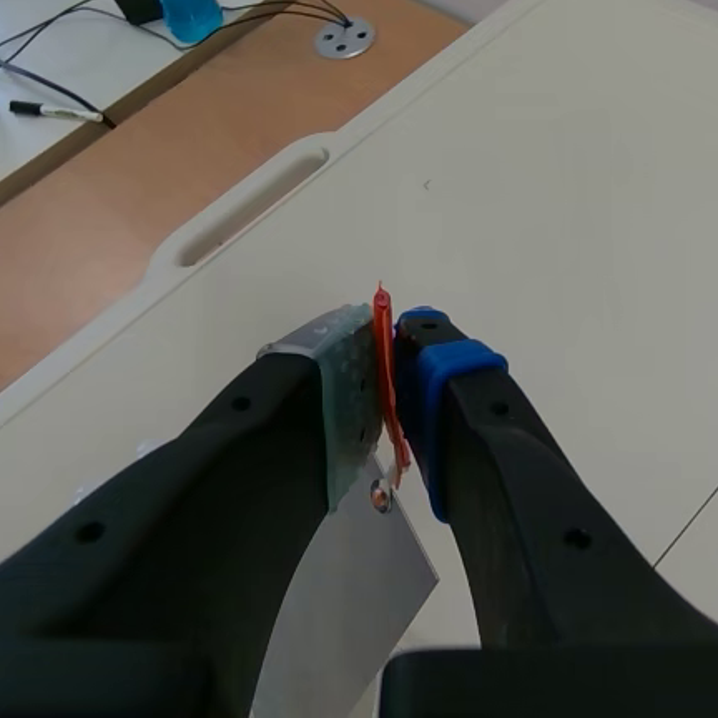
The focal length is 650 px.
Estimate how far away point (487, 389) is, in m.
0.096
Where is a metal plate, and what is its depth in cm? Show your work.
Position in the image: (336, 44)
Edges: (317, 47), (374, 31)
Size in pixels = √((374 − 317)² + (47 − 31)²) = 59 px
Real size ≈ 7.3 cm
Depth = focal length × real size ÷ size in pixels = 650 × 7.3 ÷ 59 = 80.4 cm
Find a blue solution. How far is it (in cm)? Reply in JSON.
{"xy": [188, 7], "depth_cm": 79.4}
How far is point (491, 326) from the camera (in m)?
0.303
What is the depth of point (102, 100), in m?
0.773
